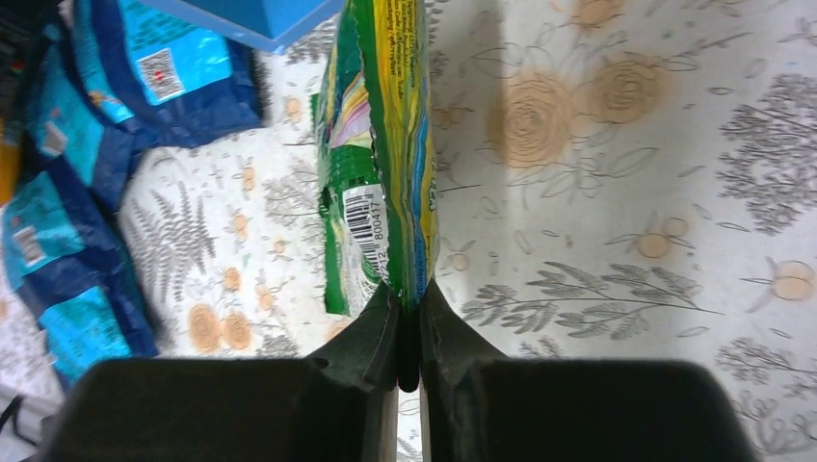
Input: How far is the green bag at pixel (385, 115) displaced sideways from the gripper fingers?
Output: left by 6mm
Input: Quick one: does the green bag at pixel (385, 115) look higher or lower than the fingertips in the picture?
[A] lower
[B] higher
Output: B
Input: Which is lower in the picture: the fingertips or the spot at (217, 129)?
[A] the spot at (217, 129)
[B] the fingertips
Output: B
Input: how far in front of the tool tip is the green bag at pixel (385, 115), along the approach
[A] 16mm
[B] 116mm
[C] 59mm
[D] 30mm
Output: A
